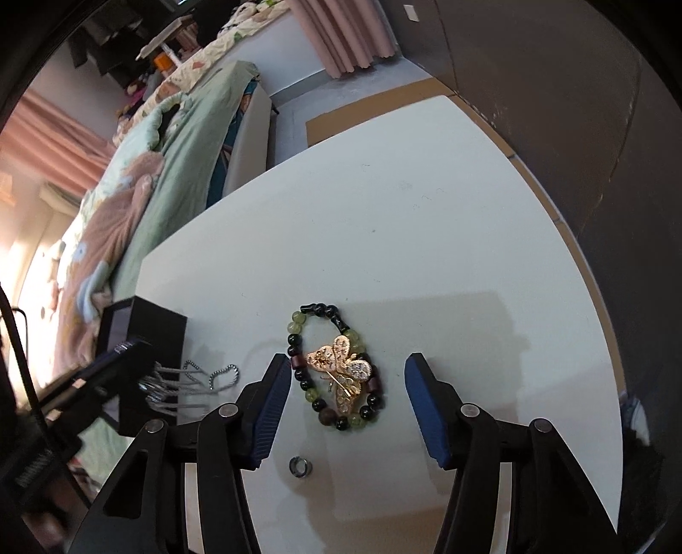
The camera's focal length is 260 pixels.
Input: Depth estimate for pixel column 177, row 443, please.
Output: About 60 mm.
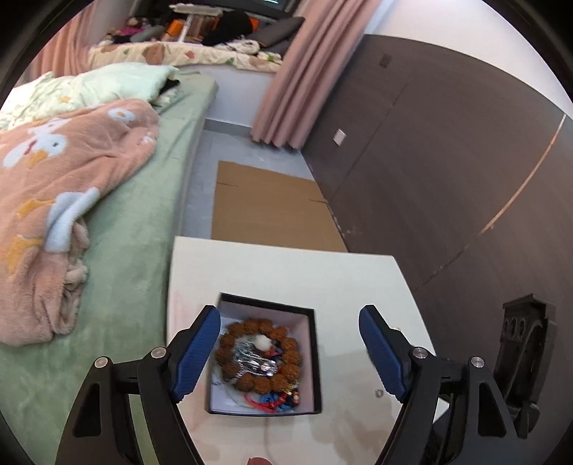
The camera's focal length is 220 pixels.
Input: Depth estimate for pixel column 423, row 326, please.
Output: About 364 mm.
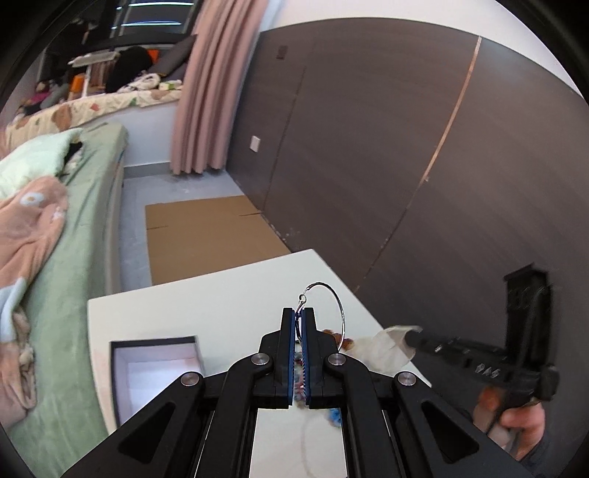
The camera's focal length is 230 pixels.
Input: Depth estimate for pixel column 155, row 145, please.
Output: About 1258 mm.
